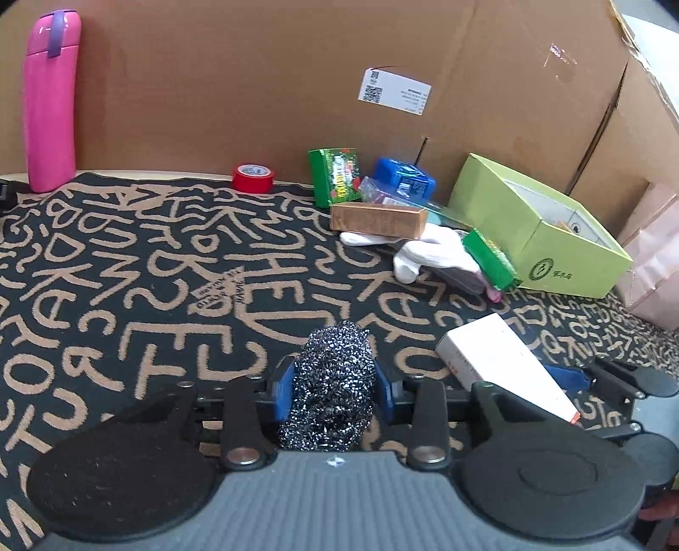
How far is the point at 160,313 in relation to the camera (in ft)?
0.568

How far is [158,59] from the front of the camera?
21.8 cm

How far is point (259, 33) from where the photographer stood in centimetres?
22.7

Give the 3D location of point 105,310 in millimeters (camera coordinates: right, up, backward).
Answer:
(-143, -14, -160)

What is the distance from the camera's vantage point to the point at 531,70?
10.96 inches

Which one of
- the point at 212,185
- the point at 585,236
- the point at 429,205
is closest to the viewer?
the point at 212,185

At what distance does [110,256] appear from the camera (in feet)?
0.627

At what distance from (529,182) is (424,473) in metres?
0.475

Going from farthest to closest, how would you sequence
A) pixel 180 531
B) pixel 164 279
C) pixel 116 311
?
pixel 164 279 > pixel 116 311 > pixel 180 531

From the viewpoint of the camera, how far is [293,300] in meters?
0.213

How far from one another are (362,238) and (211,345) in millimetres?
162

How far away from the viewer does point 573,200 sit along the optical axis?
419 mm

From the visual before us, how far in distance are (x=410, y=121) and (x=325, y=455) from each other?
36.2 centimetres

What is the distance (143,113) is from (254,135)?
130mm

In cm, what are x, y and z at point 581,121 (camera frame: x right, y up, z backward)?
(40.2, 27.1, -33.9)

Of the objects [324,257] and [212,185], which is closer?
[324,257]

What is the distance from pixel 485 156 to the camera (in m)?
0.375

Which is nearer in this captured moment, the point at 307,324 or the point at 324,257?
the point at 307,324

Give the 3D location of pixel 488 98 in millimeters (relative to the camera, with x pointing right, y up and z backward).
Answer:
(194, 237, -311)

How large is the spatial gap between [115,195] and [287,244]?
18.3cm

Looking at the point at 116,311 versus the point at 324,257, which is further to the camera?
the point at 324,257

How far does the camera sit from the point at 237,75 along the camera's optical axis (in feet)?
0.835

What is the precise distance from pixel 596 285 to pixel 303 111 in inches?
17.94
